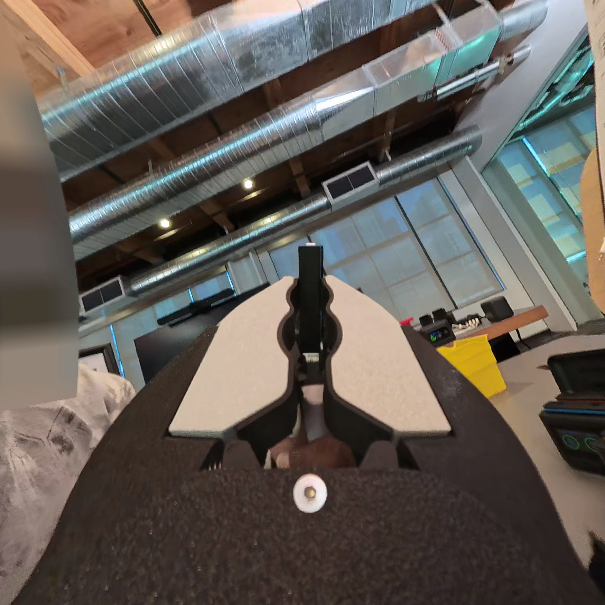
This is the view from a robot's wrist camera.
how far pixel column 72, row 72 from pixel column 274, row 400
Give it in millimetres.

2753 millimetres.

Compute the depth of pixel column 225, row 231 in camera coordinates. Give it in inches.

168.9 inches.

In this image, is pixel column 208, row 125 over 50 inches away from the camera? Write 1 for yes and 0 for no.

1

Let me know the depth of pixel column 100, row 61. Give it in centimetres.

205.3 centimetres.

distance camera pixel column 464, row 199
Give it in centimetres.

413.8 centimetres.

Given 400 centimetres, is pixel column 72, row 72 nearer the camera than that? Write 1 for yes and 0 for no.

1

